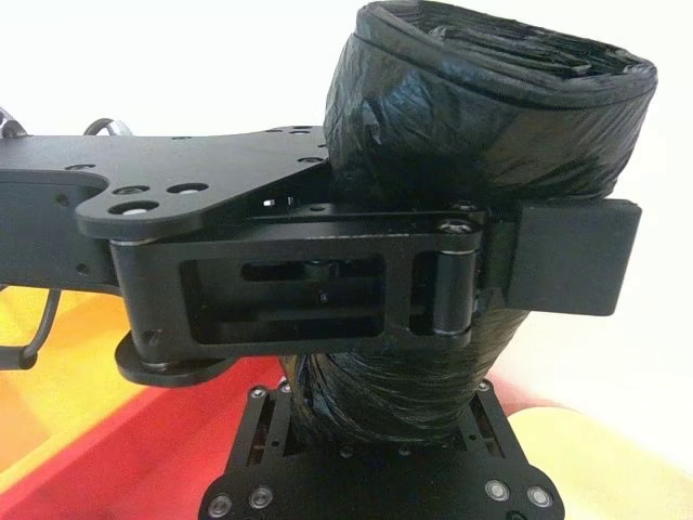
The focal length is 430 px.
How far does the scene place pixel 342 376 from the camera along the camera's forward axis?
0.333 ft

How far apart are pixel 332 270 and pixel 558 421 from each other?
0.250 m

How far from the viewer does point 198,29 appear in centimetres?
30.3

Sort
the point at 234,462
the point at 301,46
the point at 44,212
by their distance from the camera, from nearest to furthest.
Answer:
the point at 44,212
the point at 234,462
the point at 301,46

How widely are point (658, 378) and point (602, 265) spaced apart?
0.204 meters

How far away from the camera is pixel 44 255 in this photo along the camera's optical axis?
0.282 feet

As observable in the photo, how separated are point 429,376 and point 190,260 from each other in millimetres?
60

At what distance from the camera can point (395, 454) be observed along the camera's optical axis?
0.354ft

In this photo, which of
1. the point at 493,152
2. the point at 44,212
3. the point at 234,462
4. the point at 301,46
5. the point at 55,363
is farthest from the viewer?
the point at 55,363

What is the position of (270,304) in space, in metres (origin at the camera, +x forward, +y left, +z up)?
(0.078, 0.014, -0.008)

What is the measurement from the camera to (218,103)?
1.079 feet

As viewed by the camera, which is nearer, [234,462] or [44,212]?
[44,212]

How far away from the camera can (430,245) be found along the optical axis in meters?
0.069

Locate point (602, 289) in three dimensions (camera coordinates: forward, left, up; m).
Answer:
(0.075, -0.045, -0.005)

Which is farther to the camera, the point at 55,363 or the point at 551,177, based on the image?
the point at 55,363

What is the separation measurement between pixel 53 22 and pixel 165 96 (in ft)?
0.539

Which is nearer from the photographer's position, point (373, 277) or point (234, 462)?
point (373, 277)

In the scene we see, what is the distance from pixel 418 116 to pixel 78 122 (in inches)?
21.35

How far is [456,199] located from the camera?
0.075m

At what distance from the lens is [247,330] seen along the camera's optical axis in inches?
2.72

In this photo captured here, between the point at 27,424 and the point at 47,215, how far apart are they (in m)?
0.306

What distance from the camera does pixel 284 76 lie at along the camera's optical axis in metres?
0.278

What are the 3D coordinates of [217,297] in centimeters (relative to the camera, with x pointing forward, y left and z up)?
(6.9, 2.1, -0.6)
